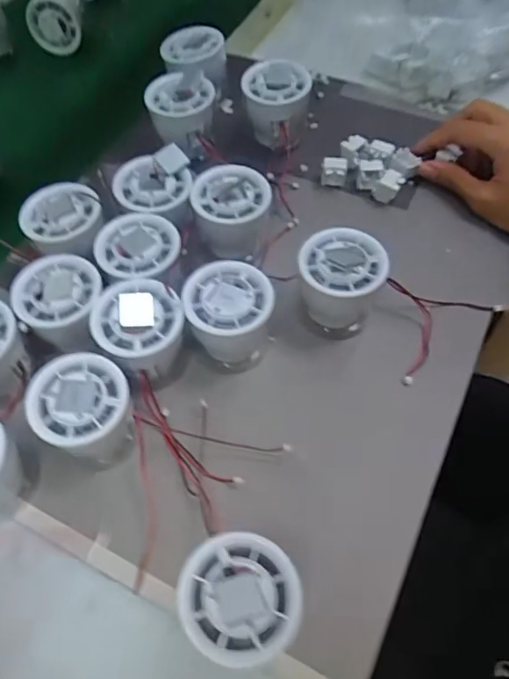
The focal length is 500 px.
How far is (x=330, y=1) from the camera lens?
528 millimetres

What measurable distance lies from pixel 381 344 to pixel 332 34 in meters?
0.374

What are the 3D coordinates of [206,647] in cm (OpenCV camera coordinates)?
(-2.2, 14.1, 22.1)

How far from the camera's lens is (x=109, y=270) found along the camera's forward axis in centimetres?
33.9

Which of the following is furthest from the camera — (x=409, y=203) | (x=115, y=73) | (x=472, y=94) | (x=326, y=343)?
(x=115, y=73)

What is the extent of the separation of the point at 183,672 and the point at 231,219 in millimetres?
284

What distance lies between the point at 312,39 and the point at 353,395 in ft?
1.310

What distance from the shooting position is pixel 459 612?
43.8 cm

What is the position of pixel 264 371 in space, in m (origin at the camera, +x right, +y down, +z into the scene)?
(0.007, 0.023, 0.356)

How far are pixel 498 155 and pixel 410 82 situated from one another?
0.489 feet

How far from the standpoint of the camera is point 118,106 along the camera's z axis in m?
0.693

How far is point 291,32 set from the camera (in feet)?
1.823

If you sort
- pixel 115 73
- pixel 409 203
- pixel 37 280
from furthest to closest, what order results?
pixel 115 73, pixel 409 203, pixel 37 280

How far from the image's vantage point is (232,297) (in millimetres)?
322

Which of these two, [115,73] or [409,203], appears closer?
[409,203]

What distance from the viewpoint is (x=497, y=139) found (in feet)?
1.314

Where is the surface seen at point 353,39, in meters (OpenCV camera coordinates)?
(0.102, -0.311, 0.549)

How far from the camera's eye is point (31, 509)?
30.4 centimetres

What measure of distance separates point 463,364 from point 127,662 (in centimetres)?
28.5

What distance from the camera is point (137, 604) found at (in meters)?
0.274

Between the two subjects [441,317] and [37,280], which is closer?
[37,280]

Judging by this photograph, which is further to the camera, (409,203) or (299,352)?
(409,203)

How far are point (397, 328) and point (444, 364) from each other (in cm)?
4.2
